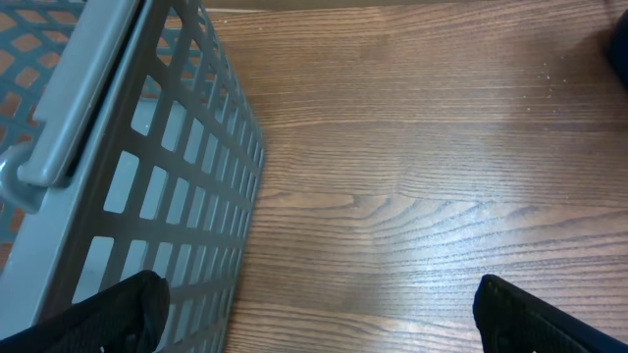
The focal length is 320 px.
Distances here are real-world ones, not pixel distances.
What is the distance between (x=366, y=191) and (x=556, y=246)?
0.193 m

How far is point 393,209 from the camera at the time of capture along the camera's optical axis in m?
0.343

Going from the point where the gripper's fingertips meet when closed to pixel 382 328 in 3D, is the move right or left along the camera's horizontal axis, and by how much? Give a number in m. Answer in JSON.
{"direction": "right", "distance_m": 0.068}

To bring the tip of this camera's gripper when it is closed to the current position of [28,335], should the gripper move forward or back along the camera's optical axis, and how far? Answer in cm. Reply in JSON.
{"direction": "back", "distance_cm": 3.7}

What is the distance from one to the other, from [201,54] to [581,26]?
1.388ft

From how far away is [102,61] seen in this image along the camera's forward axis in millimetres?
99

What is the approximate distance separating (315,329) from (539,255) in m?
0.234

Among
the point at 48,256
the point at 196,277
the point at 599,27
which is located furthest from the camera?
the point at 599,27

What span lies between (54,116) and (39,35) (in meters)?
0.295

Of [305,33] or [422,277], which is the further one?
[305,33]

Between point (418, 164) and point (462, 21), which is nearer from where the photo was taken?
point (418, 164)

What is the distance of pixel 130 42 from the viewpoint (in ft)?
0.360

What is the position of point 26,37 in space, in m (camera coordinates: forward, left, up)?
(0.295, 0.269, 0.131)

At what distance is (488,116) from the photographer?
0.353m

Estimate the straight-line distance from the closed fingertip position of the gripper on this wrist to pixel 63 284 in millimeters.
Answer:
75

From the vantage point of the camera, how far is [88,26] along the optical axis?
0.101 metres

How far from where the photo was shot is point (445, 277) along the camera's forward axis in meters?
0.318

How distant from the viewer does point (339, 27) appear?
1.355 ft

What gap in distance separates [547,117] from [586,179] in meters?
0.075

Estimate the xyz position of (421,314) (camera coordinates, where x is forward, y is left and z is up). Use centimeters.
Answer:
(31.3, -10.5, -13.5)

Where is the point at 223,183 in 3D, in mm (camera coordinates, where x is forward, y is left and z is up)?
(243, 70, -5)

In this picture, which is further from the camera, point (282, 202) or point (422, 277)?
point (282, 202)

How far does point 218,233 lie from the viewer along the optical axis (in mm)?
249

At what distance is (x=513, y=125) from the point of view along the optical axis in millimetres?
346

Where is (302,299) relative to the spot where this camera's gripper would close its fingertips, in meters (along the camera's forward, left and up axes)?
(0.239, 0.012, -0.094)

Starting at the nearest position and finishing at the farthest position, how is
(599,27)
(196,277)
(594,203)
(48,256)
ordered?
(48,256)
(196,277)
(594,203)
(599,27)

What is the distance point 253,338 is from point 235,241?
11.5 centimetres
